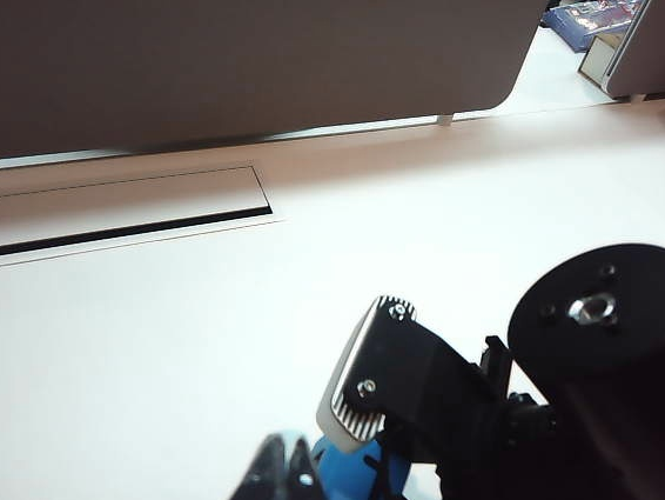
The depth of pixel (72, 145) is 62.1 centimeters.
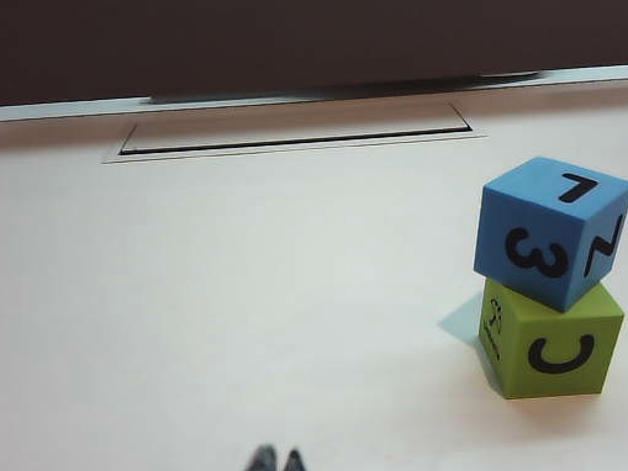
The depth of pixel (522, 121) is 61.2 centimeters.
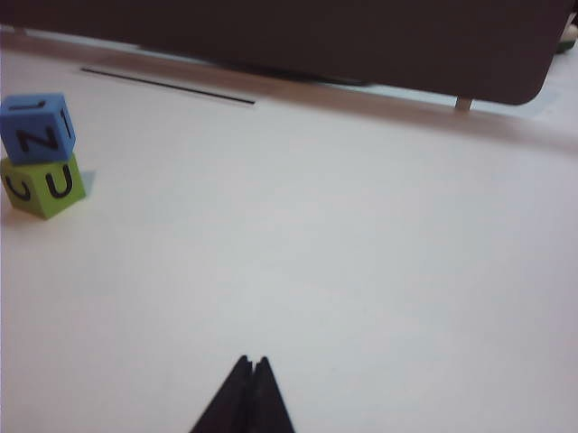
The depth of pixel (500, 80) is 62.6 centimeters.
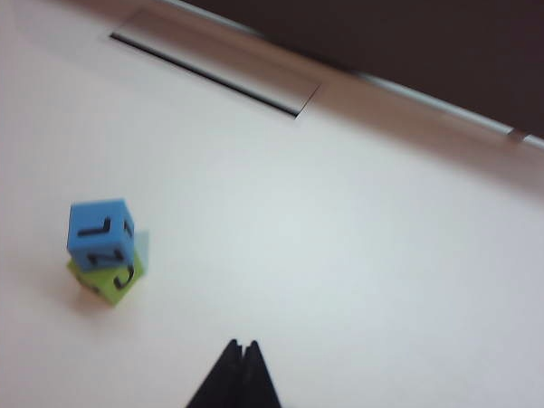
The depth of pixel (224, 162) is 58.5 centimeters.
